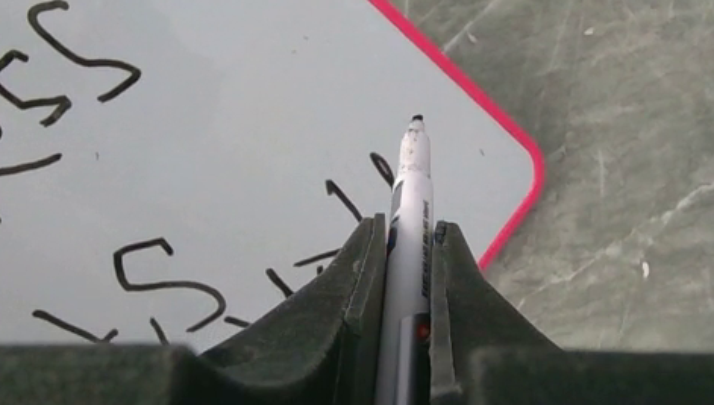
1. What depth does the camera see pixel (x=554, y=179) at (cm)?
38.0 centimetres
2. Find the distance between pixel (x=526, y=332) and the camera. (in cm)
8.6 centimetres
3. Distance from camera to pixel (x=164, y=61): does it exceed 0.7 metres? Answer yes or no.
no
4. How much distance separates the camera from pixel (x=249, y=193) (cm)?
30.7 centimetres
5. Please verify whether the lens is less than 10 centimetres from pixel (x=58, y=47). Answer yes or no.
no
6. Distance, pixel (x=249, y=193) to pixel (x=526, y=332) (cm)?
23.3 centimetres
